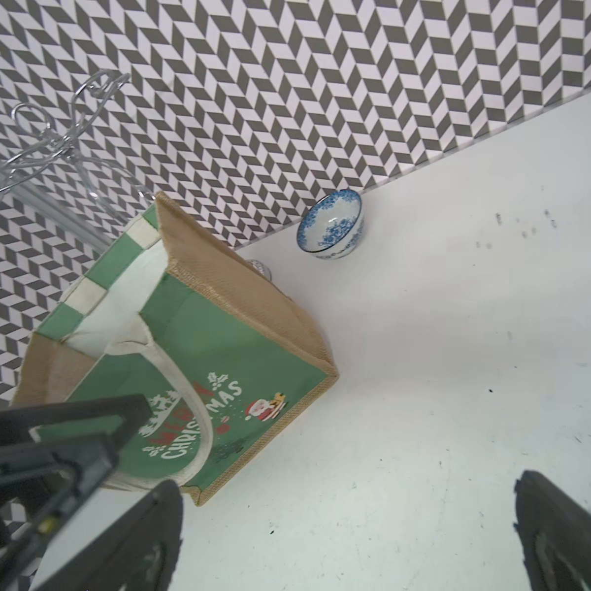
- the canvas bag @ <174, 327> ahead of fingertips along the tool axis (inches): 7.6
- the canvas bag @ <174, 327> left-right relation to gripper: left
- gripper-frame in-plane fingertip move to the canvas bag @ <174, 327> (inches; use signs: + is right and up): -5.6, -2.3
